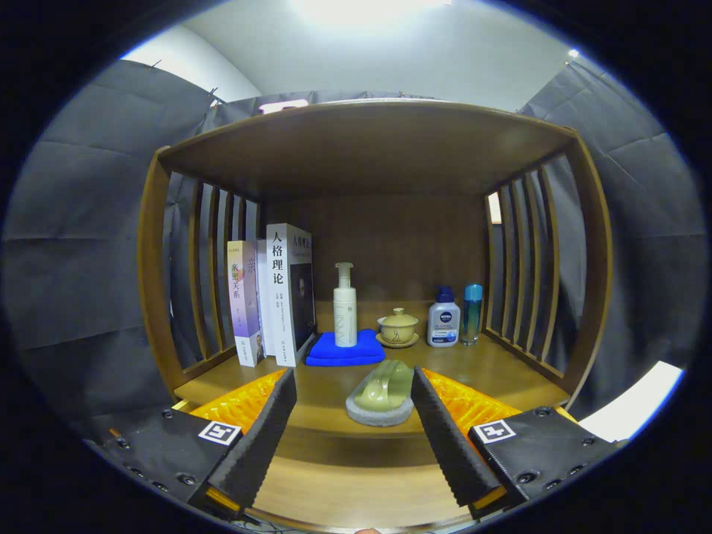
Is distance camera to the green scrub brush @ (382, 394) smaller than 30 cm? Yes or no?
Yes.
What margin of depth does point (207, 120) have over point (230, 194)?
About 49.2 cm.
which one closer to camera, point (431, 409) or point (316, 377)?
Point (431, 409).
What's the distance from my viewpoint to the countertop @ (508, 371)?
About 29.3 cm.
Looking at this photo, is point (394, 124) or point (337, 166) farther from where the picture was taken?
Point (337, 166).
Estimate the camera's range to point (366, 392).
About 22.8 cm.
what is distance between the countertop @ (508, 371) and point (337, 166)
About 46.7 cm.
